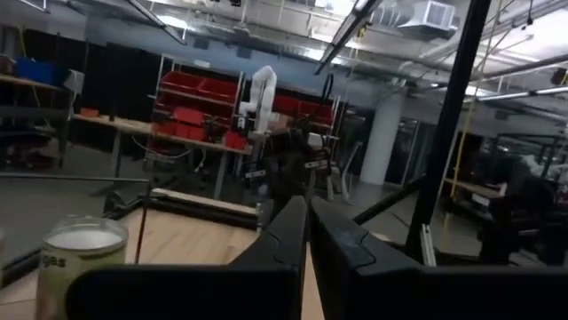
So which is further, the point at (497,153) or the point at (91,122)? The point at (497,153) lies farther out.
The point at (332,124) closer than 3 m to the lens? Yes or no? No
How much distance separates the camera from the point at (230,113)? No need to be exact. About 3.9 m from the camera.
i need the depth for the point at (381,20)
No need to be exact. Depth: 3.4 m.
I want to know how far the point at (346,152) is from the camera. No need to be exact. I'd say 4.7 m.
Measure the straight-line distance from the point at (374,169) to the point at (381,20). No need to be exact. That's roughly 2.3 m.
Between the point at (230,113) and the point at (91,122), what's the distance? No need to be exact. About 1.6 m apart.
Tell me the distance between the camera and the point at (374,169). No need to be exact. Depth: 4.7 m.
